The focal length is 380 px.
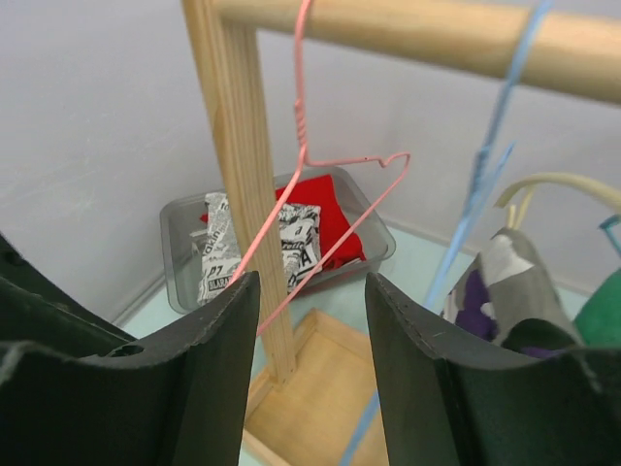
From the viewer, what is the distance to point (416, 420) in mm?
75

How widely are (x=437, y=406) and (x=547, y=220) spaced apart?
768 millimetres

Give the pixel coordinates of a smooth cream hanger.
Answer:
[565,179]

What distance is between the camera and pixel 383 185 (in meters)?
0.855

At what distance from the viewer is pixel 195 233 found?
0.843 metres

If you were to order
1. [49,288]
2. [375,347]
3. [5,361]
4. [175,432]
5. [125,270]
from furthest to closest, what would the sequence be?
[125,270] → [49,288] → [375,347] → [175,432] → [5,361]

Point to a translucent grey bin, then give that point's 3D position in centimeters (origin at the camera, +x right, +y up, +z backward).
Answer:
[179,218], at (-29.1, 3.6, -81.8)

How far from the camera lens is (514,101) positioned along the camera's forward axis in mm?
607

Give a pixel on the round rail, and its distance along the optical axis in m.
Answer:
[437,34], 0.163 m

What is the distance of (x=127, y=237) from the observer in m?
0.743

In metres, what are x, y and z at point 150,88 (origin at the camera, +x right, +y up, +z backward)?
(-0.290, 0.259, -0.665)

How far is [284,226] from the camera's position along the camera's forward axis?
75.3 centimetres

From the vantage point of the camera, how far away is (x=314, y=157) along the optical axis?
907 millimetres

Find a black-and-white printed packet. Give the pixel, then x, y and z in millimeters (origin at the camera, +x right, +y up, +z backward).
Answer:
[218,252], at (-176, -31, -695)

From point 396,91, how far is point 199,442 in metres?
0.718

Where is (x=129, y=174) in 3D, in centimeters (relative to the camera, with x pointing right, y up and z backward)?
(-34.1, 11.3, -69.3)

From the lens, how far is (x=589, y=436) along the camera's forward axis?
1.29 inches

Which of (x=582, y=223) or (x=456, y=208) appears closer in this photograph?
(x=582, y=223)

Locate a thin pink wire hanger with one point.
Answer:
(303, 143)

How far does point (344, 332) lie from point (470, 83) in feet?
1.527

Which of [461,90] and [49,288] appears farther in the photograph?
[461,90]

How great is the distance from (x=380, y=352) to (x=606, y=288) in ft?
0.906
